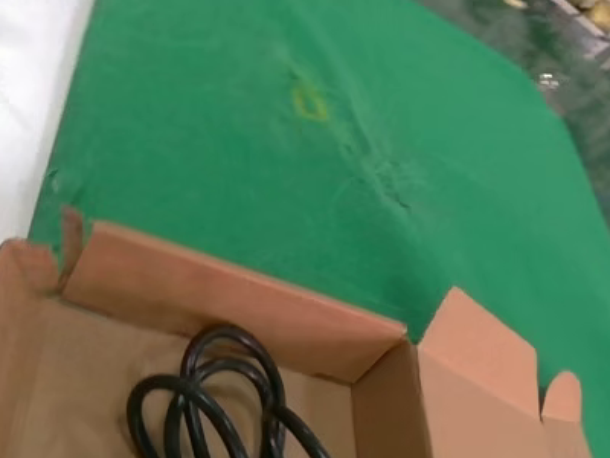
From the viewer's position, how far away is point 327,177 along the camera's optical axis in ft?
1.475

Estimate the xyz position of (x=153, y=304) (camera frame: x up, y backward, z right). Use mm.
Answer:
(-36, -283, -72)

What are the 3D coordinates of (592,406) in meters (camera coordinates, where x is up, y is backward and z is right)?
(-0.147, -0.481, 0.238)

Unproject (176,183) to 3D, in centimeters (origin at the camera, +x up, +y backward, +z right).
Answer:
(2.7, -36.6, -7.8)

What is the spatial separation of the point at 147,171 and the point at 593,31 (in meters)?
4.551

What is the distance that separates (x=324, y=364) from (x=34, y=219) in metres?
0.170

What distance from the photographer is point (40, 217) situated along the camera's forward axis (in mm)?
303

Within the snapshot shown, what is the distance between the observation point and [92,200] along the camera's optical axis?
0.324m

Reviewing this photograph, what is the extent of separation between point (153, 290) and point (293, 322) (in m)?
0.073

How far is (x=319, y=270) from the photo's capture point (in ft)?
1.278

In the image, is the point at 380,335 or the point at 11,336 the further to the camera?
the point at 380,335

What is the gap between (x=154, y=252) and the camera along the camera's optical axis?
261 mm

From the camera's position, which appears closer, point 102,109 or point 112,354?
point 112,354

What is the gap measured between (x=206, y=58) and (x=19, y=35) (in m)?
0.130

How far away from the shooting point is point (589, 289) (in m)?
0.589

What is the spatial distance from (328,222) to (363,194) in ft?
0.176

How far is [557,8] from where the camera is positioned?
4.178 meters

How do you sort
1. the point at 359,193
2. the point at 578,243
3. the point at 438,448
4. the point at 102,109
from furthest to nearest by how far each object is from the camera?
the point at 578,243 → the point at 359,193 → the point at 102,109 → the point at 438,448

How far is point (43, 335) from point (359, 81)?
15.23 inches

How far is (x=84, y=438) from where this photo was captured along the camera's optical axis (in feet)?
0.812

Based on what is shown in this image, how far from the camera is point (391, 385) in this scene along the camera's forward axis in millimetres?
322

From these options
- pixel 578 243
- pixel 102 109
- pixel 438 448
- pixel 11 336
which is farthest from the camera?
pixel 578 243
